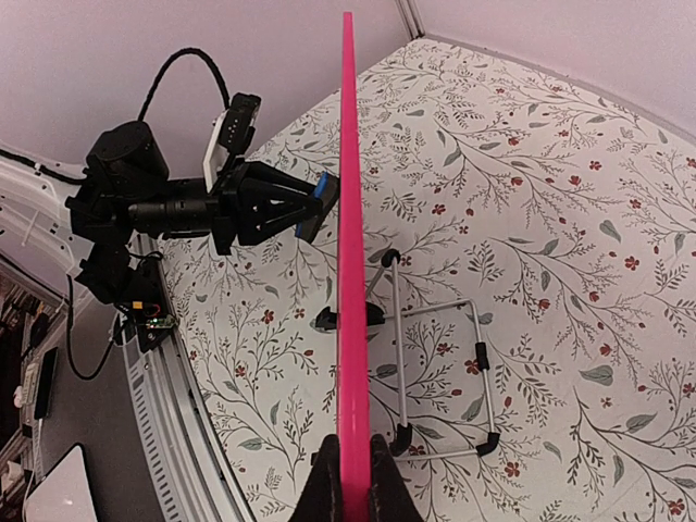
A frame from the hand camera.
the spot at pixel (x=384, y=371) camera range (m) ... 0.36
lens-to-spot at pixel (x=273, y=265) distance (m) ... 0.50
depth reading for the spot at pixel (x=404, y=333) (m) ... 0.37
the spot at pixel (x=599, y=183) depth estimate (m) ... 0.37
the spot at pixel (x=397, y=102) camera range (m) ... 0.59
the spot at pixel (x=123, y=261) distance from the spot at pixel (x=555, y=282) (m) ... 0.56
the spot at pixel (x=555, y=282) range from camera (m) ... 0.33
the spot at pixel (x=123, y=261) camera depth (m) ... 0.48
